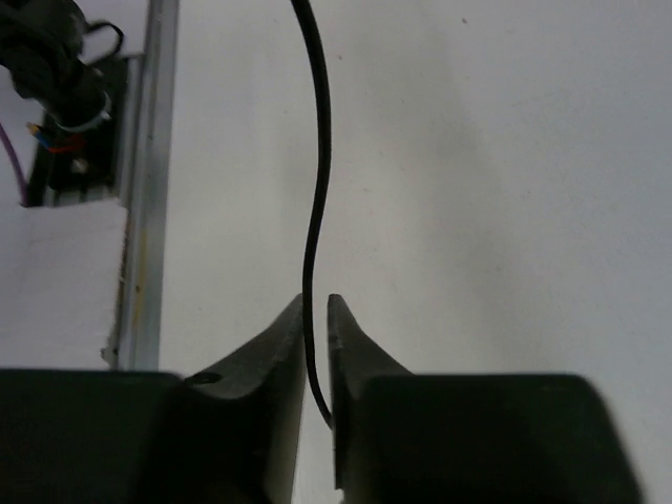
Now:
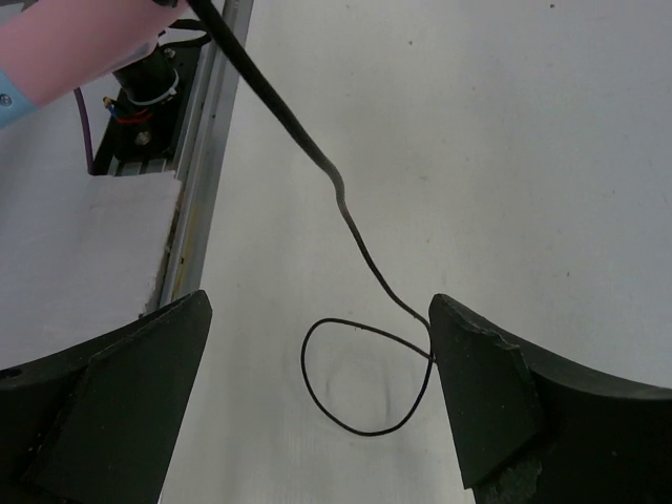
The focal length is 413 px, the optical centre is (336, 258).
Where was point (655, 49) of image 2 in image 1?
[553, 61]
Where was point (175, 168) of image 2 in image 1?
[118, 195]
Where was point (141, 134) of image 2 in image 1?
[76, 162]
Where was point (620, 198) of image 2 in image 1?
[536, 198]
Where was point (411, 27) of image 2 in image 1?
[339, 41]
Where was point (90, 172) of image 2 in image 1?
[24, 205]
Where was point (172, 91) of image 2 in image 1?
[105, 115]
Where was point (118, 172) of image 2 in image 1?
[55, 203]
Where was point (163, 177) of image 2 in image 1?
[106, 206]
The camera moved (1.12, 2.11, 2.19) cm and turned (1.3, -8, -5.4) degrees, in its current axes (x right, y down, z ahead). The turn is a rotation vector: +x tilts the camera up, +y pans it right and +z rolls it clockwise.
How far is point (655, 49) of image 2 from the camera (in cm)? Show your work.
Same point in image 1: (553, 61)
Lens distortion: small
With the camera's turn undone = (553, 61) rotated by (-1.3, 8, 5.4) degrees = (649, 80)
Shift in y = 80 − 49 = 31 px
Pixels from centre = 80 − 258 = -178 px
Depth = (focal length × move down − pixels from centre × move ahead) / shift = (413 × 2.11 − (-178) × 2.19) / 31 = (871.43 − (-389.82)) / 31 = 1261.25 / 31 = 40.7 cm
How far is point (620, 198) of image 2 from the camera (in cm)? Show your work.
Same point in image 1: (536, 198)
Lens distortion: small
With the camera's turn undone = (536, 198) rotated by (-1.3, 8, 5.4) degrees = (617, 226)
Shift in y = 226 − 198 = 28 px
Pixels from centre = 226 − 258 = -32 px
Depth = (focal length × move down − pixels from centre × move ahead) / shift = (413 × 2.11 − (-32) × 2.19) / 28 = (871.43 − (-70.08)) / 28 = 941.51 / 28 = 33.6 cm
